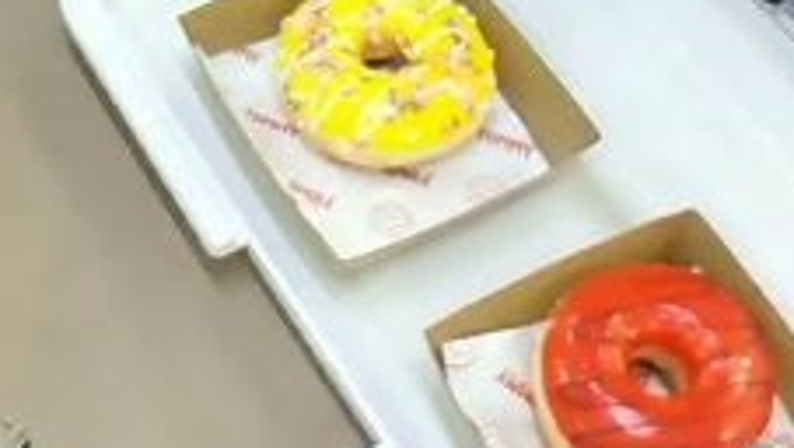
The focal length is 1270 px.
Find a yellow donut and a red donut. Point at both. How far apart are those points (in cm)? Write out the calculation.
Yellow donut: pixel (379, 61), depth ≈ 54.1 cm
Red donut: pixel (652, 393), depth ≈ 45.6 cm
Gap in the image plane ≈ 16.2 cm
Depth gap = 54.1 - 45.6 = 8.5 cm
Total distance = sqrt(gap in the image plane^2 + depth gap^2) = sqrt(16.2^2 + 8.5^2) = 18.3 cm
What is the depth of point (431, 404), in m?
0.470
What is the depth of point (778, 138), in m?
0.564
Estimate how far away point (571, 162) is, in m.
0.545
